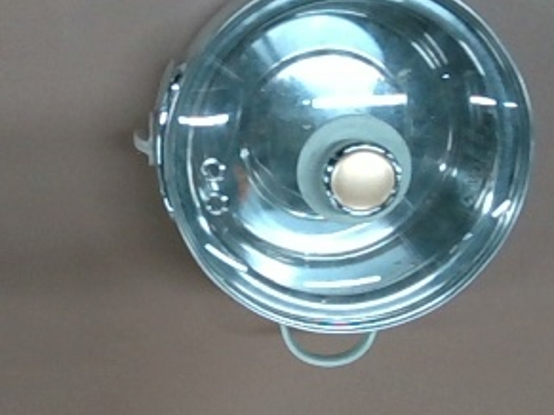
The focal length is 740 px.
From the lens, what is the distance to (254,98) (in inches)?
21.91

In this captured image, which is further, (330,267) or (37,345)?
(37,345)

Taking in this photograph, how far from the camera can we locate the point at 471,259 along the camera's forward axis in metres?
0.510

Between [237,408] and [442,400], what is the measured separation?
0.615 feet

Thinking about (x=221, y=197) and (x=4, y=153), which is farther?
(x=4, y=153)

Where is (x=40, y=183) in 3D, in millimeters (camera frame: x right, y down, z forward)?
(-199, -20, 606)

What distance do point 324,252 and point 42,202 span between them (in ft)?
0.786

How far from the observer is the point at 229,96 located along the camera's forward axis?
53.1cm

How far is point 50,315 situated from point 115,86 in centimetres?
20.9

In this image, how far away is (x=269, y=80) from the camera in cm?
55.9

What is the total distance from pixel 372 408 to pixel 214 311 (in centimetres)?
17.3

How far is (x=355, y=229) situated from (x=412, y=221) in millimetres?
45

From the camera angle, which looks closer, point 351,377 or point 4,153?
point 4,153

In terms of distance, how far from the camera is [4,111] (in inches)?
23.18

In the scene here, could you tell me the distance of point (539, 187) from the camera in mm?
641

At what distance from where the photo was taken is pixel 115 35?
58.2 cm

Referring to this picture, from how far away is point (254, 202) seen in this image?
57.0cm

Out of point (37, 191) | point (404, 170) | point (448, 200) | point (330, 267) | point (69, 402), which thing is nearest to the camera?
point (404, 170)

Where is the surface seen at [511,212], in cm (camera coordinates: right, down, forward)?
(15.3, 0.3, 49.9)

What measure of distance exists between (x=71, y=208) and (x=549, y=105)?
0.407 m

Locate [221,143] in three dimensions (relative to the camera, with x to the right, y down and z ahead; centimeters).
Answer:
(-4.0, -4.6, 52.7)

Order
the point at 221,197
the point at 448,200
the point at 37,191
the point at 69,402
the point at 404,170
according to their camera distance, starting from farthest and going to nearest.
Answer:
the point at 69,402 → the point at 37,191 → the point at 448,200 → the point at 221,197 → the point at 404,170

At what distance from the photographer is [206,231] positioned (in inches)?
19.35
